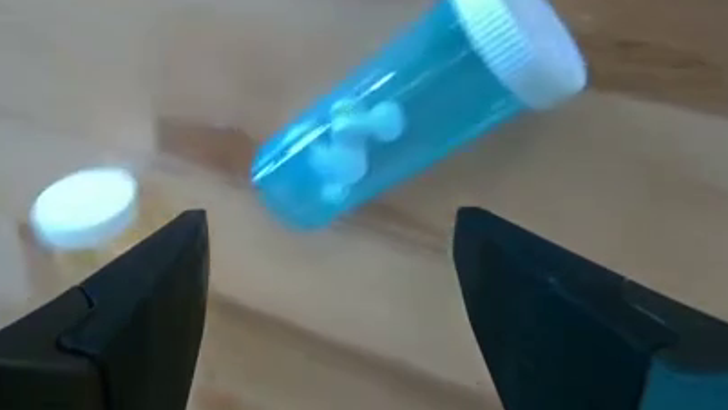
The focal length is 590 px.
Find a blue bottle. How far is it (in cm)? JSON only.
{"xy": [410, 95], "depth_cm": 10.6}
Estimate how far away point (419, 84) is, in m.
0.104
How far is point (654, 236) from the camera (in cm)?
11.8
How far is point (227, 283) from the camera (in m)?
0.173
